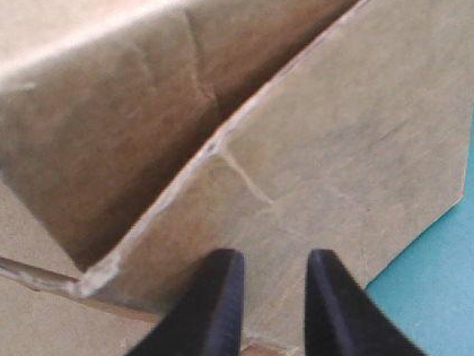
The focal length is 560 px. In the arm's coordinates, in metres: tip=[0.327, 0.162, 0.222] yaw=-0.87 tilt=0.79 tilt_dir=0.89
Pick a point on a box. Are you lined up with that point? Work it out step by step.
Box: pixel (184, 80)
Spot straight below the gripper: (327, 340)
Offset right in the image ≈ -0.007 m
Offset up in the image ≈ 0.027 m
Image right, in the arm's axes = (cos(yaw), sin(yaw)) = (cos(-0.87), sin(-0.87)) = (0.645, -0.764)
Image up, in the arm's axes = (-sin(yaw), cos(yaw)) = (0.764, 0.645)
Move = offset right * image right + offset up * image up = -0.007 * (0.645, -0.764) + 0.027 * (0.764, 0.645) = (0.016, 0.023) m
Goal = tip + move = (0.327, 0.162) + (0.016, 0.023) = (0.343, 0.185) m
Length of the move = sqrt(0.016^2 + 0.023^2) = 0.028 m
Lined up (within 0.02 m)? 0.028 >= 0.02, so no
